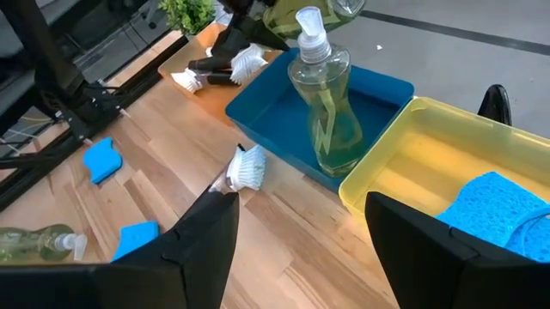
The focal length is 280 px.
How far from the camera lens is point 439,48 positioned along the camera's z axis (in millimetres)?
1650

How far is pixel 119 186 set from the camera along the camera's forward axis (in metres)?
0.551

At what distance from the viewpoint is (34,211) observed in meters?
0.585

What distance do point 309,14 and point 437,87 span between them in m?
1.530

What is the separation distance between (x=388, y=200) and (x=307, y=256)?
298 millimetres

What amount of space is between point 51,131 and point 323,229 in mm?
789

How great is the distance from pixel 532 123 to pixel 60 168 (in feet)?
5.793

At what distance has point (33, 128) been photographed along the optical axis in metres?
0.872

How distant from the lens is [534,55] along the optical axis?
1.430 metres

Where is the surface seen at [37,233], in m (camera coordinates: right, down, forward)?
(-0.418, 0.135, 0.472)

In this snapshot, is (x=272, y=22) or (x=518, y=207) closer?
(x=518, y=207)

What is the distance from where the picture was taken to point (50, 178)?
0.637m

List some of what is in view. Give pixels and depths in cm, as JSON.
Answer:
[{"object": "yellow bin", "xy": [412, 163], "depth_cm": 39.4}, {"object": "small green plant", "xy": [187, 13], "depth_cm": 63.7}, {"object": "blue sponge", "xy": [503, 206], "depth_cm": 28.9}]

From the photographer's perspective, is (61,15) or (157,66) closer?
(157,66)

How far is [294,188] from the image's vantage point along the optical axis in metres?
0.431

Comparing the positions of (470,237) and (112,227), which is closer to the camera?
(470,237)

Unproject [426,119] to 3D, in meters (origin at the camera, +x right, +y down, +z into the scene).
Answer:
(0.205, -0.049, 0.390)

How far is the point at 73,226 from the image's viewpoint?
52.7cm
